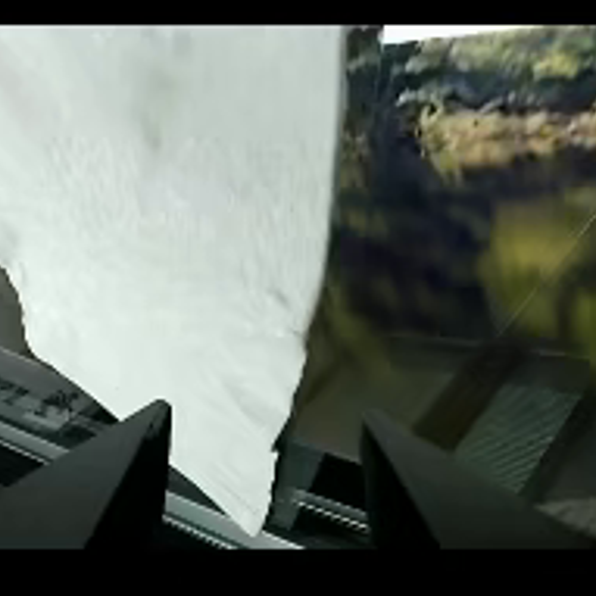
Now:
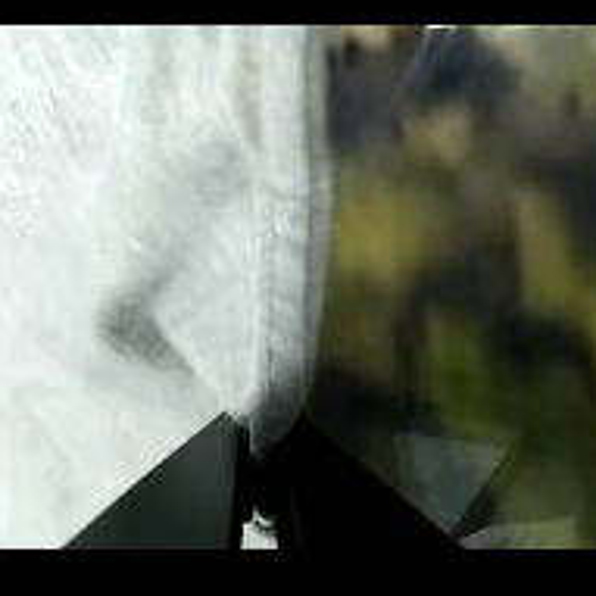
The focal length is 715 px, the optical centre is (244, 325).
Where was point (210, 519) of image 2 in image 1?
on the gripper
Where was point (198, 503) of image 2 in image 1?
on the gripper
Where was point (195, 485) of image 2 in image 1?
on the gripper
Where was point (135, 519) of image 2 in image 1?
on the gripper
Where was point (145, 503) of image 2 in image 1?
on the gripper
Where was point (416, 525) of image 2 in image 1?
on the gripper
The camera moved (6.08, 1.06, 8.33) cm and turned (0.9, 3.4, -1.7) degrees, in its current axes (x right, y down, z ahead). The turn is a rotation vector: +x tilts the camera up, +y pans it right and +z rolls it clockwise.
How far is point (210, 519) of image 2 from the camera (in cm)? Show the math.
Match in image 1: it moves with the camera, so can't triangulate
Depth by eye: about 10.9 cm
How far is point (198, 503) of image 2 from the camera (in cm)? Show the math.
Match in image 1: it moves with the camera, so can't triangulate
Depth by eye: about 11.1 cm
